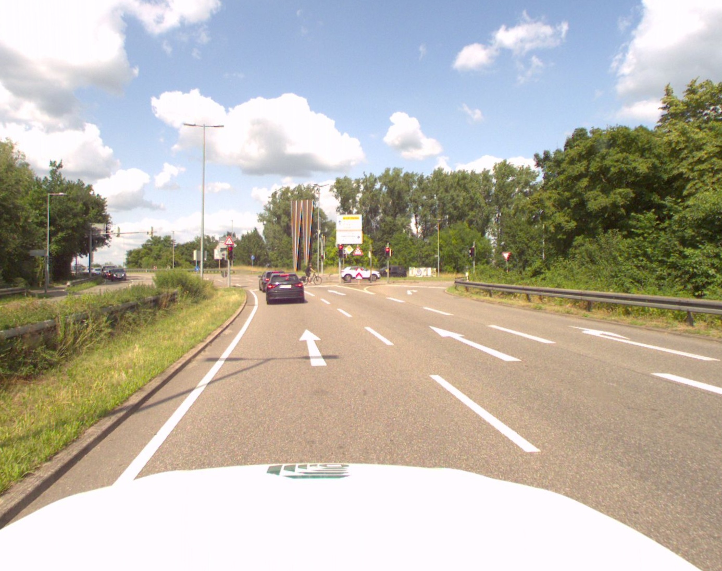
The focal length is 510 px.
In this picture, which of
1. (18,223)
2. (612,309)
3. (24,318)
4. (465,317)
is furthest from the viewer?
(18,223)

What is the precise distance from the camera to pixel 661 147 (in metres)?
29.9

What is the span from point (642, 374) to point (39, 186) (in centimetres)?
5418

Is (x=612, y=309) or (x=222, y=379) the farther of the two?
(x=612, y=309)

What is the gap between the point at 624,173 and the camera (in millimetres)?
31635

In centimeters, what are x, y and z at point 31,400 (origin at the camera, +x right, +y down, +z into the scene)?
(-347, 119, 494)

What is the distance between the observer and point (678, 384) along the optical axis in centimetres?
702

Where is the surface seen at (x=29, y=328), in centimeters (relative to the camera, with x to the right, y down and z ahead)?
(-459, 59, 648)

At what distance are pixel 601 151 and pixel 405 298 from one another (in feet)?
54.8

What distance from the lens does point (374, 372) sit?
24.7 ft

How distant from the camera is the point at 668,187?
35.1m

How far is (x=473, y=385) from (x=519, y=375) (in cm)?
102

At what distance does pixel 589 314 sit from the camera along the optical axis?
1615 centimetres

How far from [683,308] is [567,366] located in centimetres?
677

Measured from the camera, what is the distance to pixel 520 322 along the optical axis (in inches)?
572

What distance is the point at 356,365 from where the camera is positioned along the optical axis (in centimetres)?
804

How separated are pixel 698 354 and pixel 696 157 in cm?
2512

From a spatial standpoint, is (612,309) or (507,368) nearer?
(507,368)

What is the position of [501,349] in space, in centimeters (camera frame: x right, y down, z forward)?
(246, 114, 961)

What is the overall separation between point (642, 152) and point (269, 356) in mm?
29438

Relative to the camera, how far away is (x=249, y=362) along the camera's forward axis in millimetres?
8287

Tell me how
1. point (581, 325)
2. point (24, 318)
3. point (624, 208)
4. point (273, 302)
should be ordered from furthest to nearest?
point (624, 208), point (273, 302), point (581, 325), point (24, 318)

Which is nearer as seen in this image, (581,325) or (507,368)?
(507,368)
